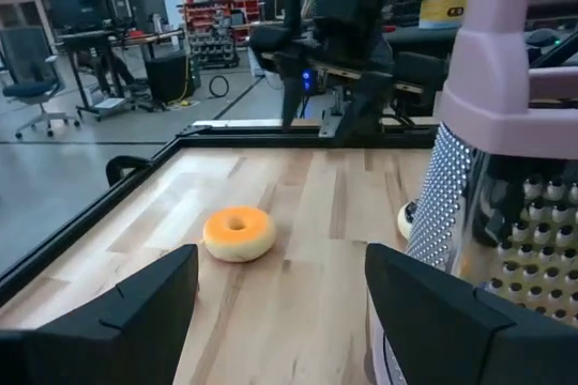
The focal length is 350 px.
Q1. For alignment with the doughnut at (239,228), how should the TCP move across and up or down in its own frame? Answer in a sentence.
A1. In the tool frame, pointing the fingers straight at the doughnut at (239,228) calls for a shift of 0.03 m to the left and 0.12 m down.

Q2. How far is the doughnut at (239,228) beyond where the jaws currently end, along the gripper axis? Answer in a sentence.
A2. Along the gripper's pointing direction, the doughnut at (239,228) lies ahead of the fingertips by 0.27 m.

